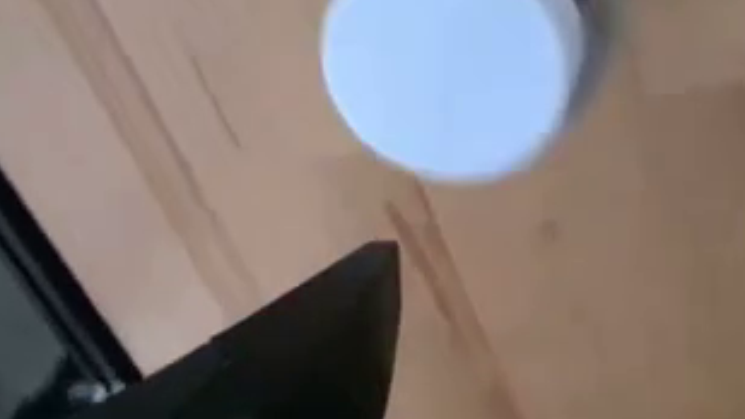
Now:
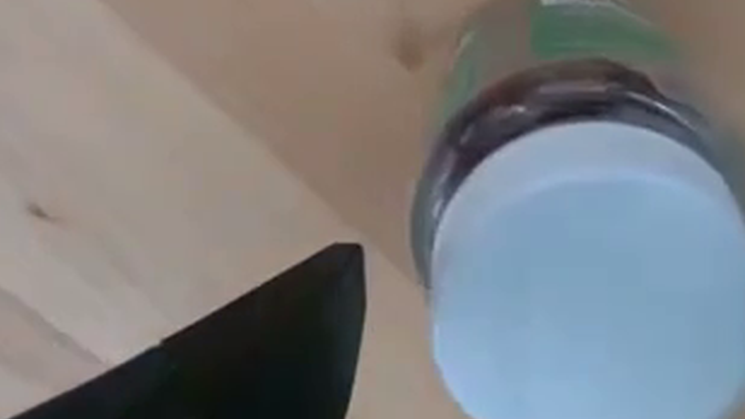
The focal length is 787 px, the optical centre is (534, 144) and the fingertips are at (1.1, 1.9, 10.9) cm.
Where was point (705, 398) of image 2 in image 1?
[493, 153]
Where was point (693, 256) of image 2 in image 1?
[524, 52]
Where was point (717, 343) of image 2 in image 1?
[514, 117]
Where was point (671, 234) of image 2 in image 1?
[517, 30]
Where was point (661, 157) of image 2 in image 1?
out of view
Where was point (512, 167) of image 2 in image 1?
out of view
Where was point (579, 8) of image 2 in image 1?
out of view
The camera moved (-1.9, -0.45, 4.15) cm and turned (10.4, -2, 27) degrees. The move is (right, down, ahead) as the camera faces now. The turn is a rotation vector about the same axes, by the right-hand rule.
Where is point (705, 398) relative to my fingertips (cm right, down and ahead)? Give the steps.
Match in image 1: (493, 153)
Lens distortion: small
With the camera's turn undone = (493, 153) rotated by (-10.4, 2, -27) degrees = (561, 304)
Parallax in x = 561 - 705 = -144 px
Pixels from centre = 561 - 534 = 27 px
Depth = (focal length × move right - pixels from centre × move ahead) / parallax = (787 × (-1.9) - 27 × 4.15) / (-144) = (-1495.3 - 112.05) / (-144) = -1607.35 / (-144) = 11.2 cm
Right of the camera = (x - centre x) × depth / focal length = (705 - 534) × 11.2 / 787 = 2.4 cm
Down from the camera = (y - centre y) × depth / focal length = (398 - 144) × 11.2 / 787 = 3.6 cm
From the fingertips = (right, down, depth) - fingertips = (2.4, 3.6, 11.2) - (1.1, 1.9, 10.9) = (1.3, 1.7, 0.3) cm
Would the fingertips close on that exact spot? maybe
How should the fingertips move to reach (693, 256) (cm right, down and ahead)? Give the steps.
Match in image 1: (524, 52)
Lens distortion: small
With the camera's turn undone = (524, 52) rotated by (-10.4, 2, -27) degrees = (543, 198)
Parallax in x = 543 - 693 = -150 px
Pixels from centre = 543 - 534 = 9 px
Depth = (focal length × move right - pixels from centre × move ahead) / parallax = (787 × (-1.9) - 9 × 4.15) / (-150) = (-1495.3 - 37.35) / (-150) = -1532.65 / (-150) = 10.2 cm
Right of the camera = (x - centre x) × depth / focal length = (693 - 534) × 10.2 / 787 = 2.1 cm
Down from the camera = (y - centre y) × depth / focal length = (256 - 144) × 10.2 / 787 = 1.5 cm
From the fingertips = (right, down, depth) - fingertips = (2.1, 1.5, 10.2) - (1.1, 1.9, 10.9) = (1.0, -0.4, -0.7) cm
Would the fingertips close on that exact spot? yes
